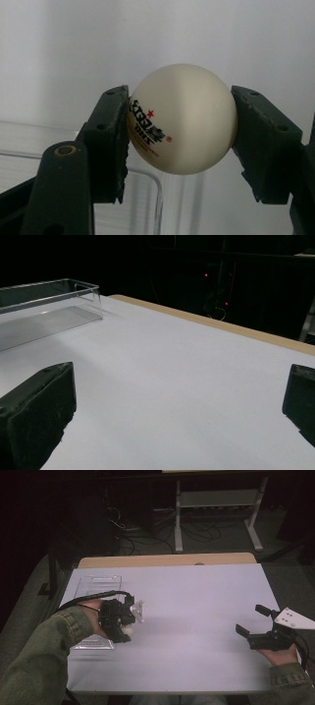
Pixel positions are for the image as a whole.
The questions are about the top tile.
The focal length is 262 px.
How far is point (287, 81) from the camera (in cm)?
22.2
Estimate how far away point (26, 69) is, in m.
0.248
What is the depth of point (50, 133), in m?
0.255
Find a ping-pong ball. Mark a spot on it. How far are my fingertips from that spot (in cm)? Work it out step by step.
Where the fingertips would meet: at (180, 105), depth ≈ 11.2 cm
Ping-pong ball: at (182, 119), depth ≈ 7.1 cm
Forward = object depth - fingertip depth = 7.1 - 11.2 = -4.1 cm
Right of the fingertips ≈ -0.3 cm
Down from the fingertips ≈ 0.1 cm
Total distance = sqrt(forward^2 + right^2 + down^2) = sqrt((-4.1)^2 + (-0.3)^2 + 0.1^2) = 4.1 cm
